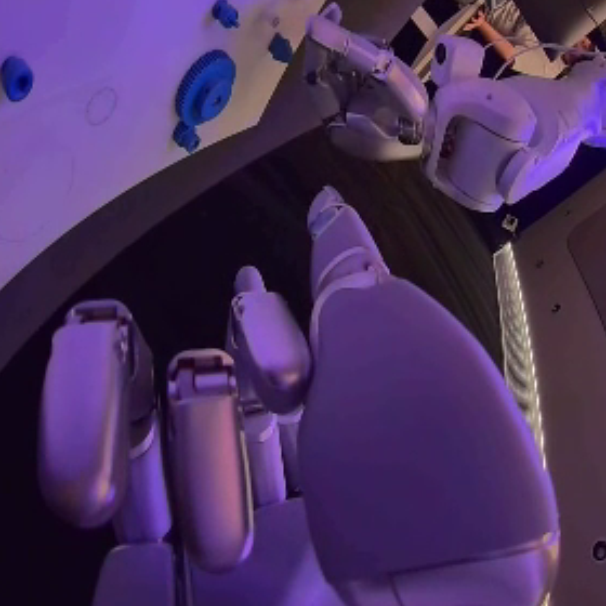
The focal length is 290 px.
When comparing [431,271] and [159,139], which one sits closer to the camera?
[159,139]

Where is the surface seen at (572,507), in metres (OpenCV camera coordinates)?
(1.250, 0.761, 0.852)

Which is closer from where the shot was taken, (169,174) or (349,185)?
(169,174)

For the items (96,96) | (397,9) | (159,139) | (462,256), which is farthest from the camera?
(462,256)

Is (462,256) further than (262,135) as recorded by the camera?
Yes

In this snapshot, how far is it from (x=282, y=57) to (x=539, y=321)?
2.234 meters

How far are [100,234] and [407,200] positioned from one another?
176.8 cm

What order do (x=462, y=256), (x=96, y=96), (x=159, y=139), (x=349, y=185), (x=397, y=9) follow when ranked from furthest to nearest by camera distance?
(x=462, y=256) > (x=349, y=185) > (x=397, y=9) > (x=159, y=139) > (x=96, y=96)

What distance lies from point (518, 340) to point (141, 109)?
231.0 centimetres

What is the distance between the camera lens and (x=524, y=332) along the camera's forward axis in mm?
1734

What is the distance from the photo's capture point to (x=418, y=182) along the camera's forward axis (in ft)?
6.460

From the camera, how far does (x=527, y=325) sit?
1.747 meters

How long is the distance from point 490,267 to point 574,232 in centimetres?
88.0

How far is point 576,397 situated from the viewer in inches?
44.48

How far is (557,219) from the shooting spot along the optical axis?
2.051 meters

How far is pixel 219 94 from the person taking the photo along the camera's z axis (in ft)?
0.757

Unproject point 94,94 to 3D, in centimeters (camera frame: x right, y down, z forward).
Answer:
(-13.2, -10.5, 14.1)

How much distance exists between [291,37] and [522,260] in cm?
277.2

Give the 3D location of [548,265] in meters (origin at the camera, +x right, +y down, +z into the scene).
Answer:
(2.016, -0.285, 1.871)

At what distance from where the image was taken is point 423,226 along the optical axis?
173.9cm

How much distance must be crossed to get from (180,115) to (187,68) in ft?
0.117

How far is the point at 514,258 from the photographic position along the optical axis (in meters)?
2.313

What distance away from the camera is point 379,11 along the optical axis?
401 millimetres
